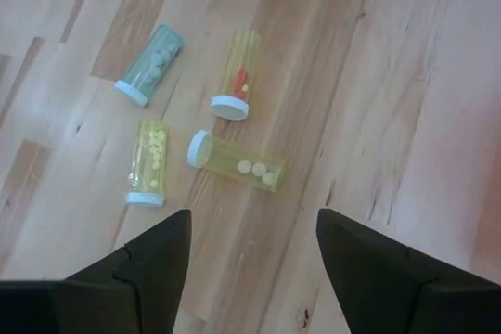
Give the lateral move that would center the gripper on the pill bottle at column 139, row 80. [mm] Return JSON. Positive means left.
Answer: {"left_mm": 78}
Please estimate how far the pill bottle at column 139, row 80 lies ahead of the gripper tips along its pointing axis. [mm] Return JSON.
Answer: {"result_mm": 147}
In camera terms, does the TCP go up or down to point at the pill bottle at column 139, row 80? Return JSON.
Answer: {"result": "up"}
